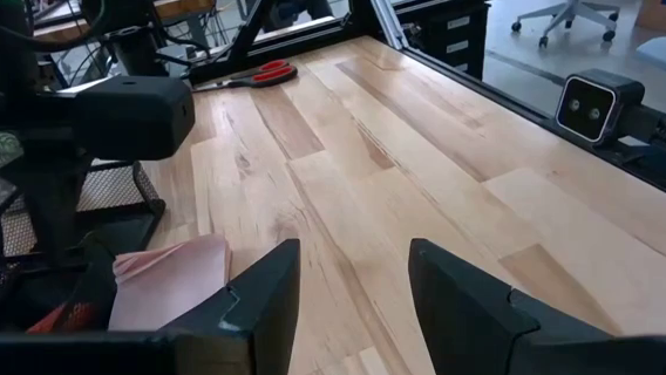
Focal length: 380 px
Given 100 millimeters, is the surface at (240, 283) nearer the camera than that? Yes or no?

yes

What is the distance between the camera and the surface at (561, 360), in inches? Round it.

Maybe 2 inches.

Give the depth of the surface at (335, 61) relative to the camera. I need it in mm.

The surface at (335, 61) sits about 581 millimeters away.

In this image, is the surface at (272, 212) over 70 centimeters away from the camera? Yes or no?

no

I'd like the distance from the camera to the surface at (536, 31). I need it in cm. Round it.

Close to 268 centimeters.

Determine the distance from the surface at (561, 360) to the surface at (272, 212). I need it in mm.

It's about 281 millimeters.

